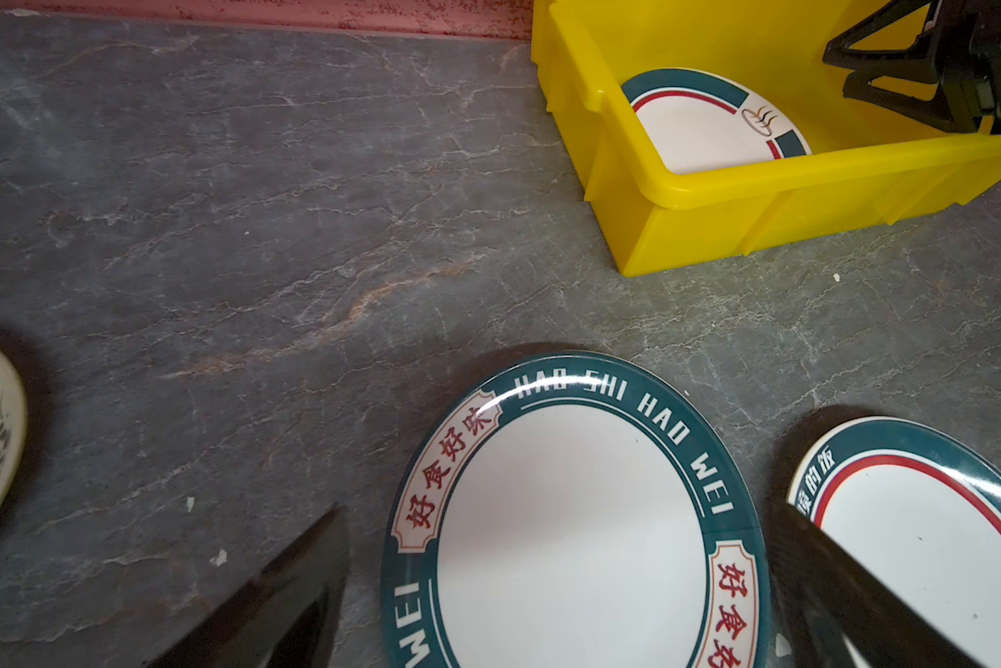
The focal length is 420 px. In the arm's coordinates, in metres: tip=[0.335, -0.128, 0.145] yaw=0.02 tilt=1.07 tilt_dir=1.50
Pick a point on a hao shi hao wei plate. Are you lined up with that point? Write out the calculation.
Hao shi hao wei plate: pixel (568, 535)
Spot straight below the gripper: (516, 561)
Offset right in the picture ≈ 0.025 m
Offset up in the picture ≈ 0.010 m
Picture right, in the arm's axes = (cos(yaw), sin(yaw)) = (cos(0.02), sin(0.02)) = (1.000, 0.020)
Picture up, in the arm's axes = (-sin(yaw), cos(yaw)) = (-0.020, 1.000)
Move = offset right * picture right + offset up * picture up = 0.025 * (1.000, 0.020) + 0.010 * (-0.020, 1.000) = (0.025, 0.011) m
Goal = tip + move = (0.335, -0.128) + (0.025, 0.011) = (0.360, -0.117) m
Distance to move = sqrt(0.025^2 + 0.011^2) = 0.027 m
Lined up (within 0.02 m)? 0.027 >= 0.02, so no
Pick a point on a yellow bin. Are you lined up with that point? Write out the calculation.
Yellow bin: pixel (712, 221)
Spot straight below the gripper: (516, 561)
Offset right in the picture ≈ 0.106 m
Offset up in the picture ≈ 0.165 m
Picture right, in the arm's axes = (cos(yaw), sin(yaw)) = (cos(0.02), sin(0.02)) = (1.000, 0.020)
Picture up, in the arm's axes = (-sin(yaw), cos(yaw)) = (-0.020, 1.000)
Move = offset right * picture right + offset up * picture up = 0.106 * (1.000, 0.020) + 0.165 * (-0.020, 1.000) = (0.103, 0.167) m
Goal = tip + move = (0.335, -0.128) + (0.103, 0.167) = (0.438, 0.039) m
Distance to move = sqrt(0.103^2 + 0.167^2) = 0.196 m
Lined up (within 0.02 m)? 0.196 >= 0.02, so no
